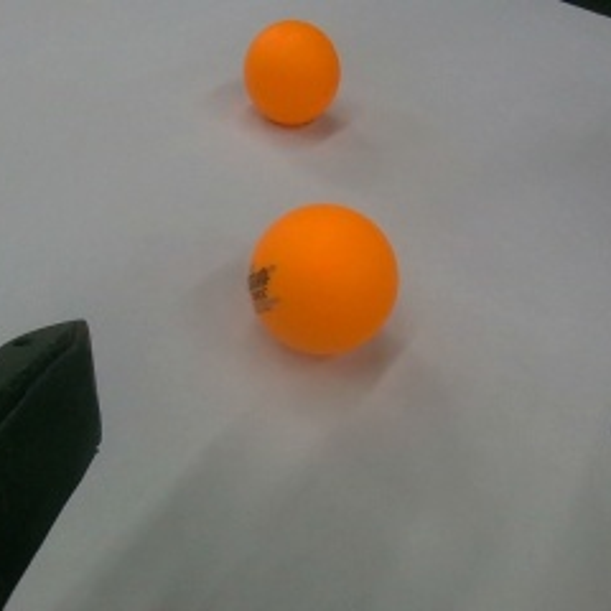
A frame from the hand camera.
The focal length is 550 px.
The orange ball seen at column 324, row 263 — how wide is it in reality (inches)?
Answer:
1.4
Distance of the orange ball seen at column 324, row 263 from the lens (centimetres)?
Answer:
13.2
